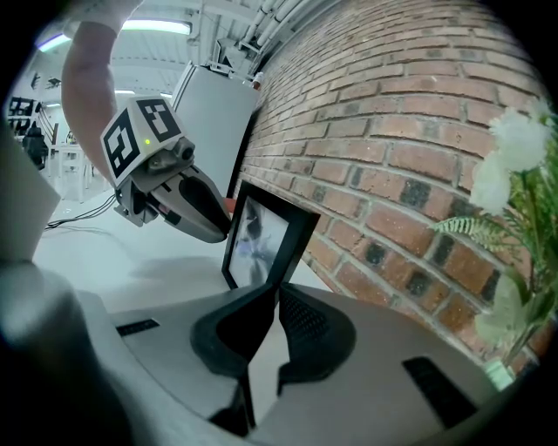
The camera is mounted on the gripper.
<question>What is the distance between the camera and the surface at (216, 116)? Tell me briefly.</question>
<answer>I'd say 68.0 centimeters.</answer>
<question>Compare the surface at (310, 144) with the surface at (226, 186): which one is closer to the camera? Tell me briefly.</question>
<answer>That would be the surface at (310, 144).</answer>
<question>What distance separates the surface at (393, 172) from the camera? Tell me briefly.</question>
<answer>17.7 centimeters or so.</answer>
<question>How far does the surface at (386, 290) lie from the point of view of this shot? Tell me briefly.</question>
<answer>Roughly 16.3 centimeters.</answer>
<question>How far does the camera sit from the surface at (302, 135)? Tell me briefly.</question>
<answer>Maybe 39.8 centimeters.</answer>
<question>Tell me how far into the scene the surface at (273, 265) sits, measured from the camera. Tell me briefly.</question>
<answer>It's roughly 12.3 centimeters from the lens.</answer>
